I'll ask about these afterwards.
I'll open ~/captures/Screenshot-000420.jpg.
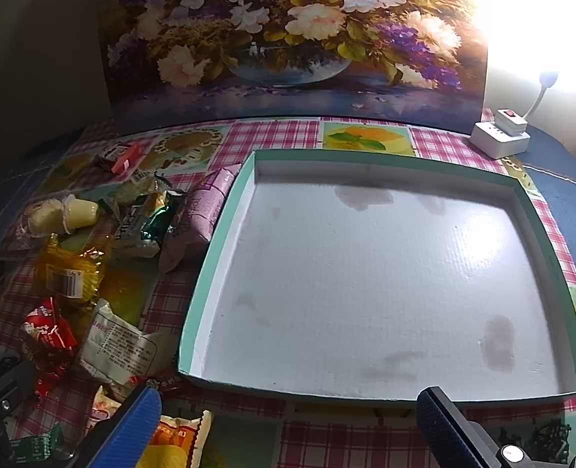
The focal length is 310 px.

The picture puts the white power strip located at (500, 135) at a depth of 332 millimeters.
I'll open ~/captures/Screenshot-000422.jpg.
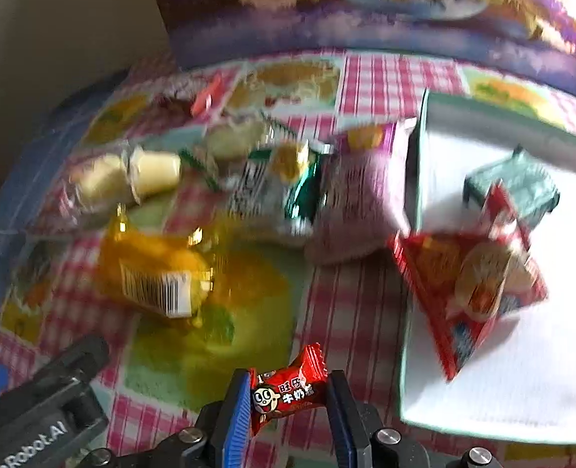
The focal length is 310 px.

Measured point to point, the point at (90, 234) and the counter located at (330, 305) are 233 millimeters apart.
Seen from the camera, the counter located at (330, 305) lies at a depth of 169 millimeters.
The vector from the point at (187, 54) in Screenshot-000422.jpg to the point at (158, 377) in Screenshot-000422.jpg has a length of 398 millimeters.
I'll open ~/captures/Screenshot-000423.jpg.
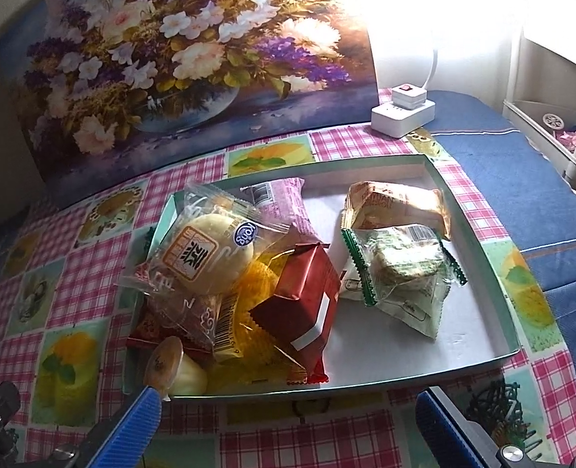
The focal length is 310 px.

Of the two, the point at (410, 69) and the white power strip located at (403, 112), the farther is the point at (410, 69).
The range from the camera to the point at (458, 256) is 244 millimeters.
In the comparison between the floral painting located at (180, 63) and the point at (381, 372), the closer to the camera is the point at (381, 372).
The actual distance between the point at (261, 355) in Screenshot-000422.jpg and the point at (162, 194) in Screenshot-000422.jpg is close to 165 millimeters.
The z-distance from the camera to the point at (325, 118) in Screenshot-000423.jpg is 432 millimeters.
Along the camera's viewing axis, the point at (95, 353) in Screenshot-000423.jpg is 244 millimeters out.
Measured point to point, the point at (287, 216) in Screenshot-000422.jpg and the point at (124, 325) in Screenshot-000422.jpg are 141 millimeters apart.
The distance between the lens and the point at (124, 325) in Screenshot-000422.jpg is 193 millimeters.
